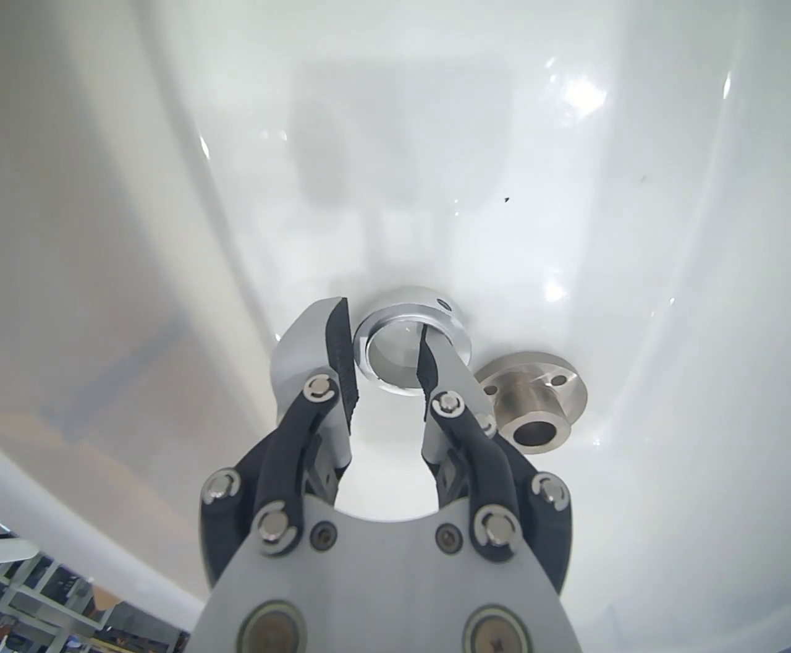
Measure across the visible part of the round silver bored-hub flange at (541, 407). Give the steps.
Real size: about 4.6 cm
Endpoints: (518, 353), (558, 446)
Size in the image = sqrt((558 - 518)^2 + (446 - 353)^2) = 101 px
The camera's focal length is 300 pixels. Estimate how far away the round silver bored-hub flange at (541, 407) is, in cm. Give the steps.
Depth = focal length * real size / size in the image = 300 * 4.6 / 101 = 13.7 cm
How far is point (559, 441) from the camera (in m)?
0.131
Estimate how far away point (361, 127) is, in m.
0.092
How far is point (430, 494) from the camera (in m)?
0.205
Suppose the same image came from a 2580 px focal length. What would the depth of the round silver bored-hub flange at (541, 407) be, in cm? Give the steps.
Depth = focal length * real size / size in the image = 2580 * 4.6 / 101 = 117.5 cm
